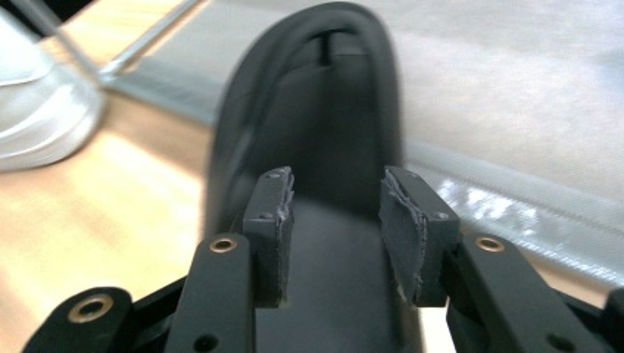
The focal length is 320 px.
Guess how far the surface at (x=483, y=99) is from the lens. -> roughly 20.4 cm
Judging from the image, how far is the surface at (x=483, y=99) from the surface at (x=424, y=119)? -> roughly 4.0 cm
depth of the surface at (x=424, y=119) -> roughly 20.3 cm
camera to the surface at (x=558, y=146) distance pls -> roughly 17.7 cm
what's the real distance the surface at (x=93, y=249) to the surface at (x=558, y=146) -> roughly 28.6 cm
